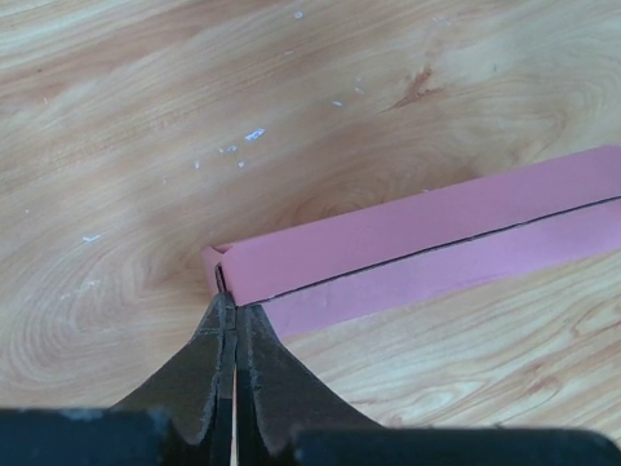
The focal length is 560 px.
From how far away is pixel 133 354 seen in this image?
21.9cm

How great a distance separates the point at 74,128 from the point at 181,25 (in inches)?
2.38

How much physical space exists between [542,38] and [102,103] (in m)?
0.20

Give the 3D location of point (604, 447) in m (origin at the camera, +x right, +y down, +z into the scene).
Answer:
(0.017, 0.013, 0.035)

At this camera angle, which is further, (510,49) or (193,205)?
(510,49)

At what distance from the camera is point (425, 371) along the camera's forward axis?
9.84 inches

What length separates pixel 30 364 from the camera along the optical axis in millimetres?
209

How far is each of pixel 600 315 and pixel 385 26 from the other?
163 mm

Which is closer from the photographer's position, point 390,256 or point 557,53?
point 390,256

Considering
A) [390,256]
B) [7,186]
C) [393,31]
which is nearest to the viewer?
[390,256]

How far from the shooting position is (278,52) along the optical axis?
9.19 inches

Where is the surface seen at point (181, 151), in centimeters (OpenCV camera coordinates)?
(-5.3, -3.3, 22.4)

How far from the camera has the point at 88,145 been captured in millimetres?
215

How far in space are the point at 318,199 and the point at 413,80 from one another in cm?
6.6

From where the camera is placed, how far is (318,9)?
0.779 ft

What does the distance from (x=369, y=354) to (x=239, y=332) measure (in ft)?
0.46

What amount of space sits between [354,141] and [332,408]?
0.18 metres

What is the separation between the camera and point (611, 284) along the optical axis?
27.1 cm

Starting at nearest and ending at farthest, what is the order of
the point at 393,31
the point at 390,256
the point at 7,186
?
the point at 390,256
the point at 7,186
the point at 393,31

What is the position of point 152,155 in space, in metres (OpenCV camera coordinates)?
(-0.064, -0.031, 0.221)

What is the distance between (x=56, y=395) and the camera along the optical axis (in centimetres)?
21.2

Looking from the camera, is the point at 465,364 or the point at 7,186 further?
the point at 465,364

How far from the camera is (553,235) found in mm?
161
